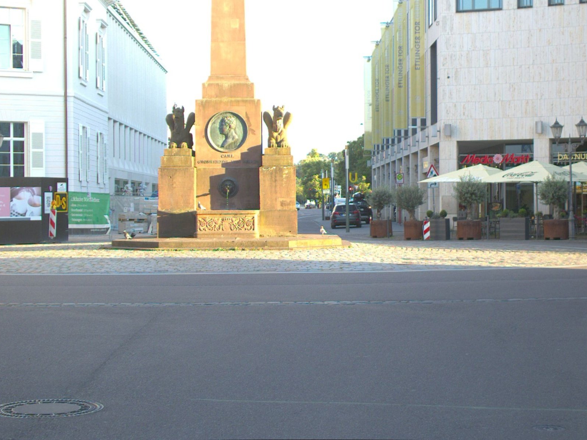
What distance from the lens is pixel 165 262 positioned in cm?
2644

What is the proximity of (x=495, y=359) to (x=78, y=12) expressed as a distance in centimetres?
5016

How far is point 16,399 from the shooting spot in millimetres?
9206

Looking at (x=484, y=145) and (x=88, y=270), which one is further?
(x=484, y=145)

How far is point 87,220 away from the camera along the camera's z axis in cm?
5109

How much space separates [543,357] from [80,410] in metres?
5.17

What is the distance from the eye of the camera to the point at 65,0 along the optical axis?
59.0 meters

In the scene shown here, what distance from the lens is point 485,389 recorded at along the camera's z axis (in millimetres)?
9936

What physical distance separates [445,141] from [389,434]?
5501 cm

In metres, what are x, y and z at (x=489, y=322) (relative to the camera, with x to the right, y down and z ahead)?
(2.37, 1.23, 15.24)

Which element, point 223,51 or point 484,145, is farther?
point 484,145

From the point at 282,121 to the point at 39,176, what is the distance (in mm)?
27539

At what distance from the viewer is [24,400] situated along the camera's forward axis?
916 centimetres

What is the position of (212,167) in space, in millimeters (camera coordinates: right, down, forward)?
(-2132, -1364, 33122)

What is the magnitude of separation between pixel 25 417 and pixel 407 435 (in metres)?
2.56

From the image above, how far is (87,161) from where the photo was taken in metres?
60.0

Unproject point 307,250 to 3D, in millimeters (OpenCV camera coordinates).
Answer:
(347, 725, 30092)

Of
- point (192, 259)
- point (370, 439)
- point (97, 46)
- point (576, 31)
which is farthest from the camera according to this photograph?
point (97, 46)

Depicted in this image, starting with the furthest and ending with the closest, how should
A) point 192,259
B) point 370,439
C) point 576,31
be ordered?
point 576,31 → point 192,259 → point 370,439

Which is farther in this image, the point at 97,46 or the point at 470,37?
the point at 97,46

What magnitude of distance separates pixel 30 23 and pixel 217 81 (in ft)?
90.8

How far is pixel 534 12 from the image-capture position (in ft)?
189

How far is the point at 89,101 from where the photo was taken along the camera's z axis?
60.7 m
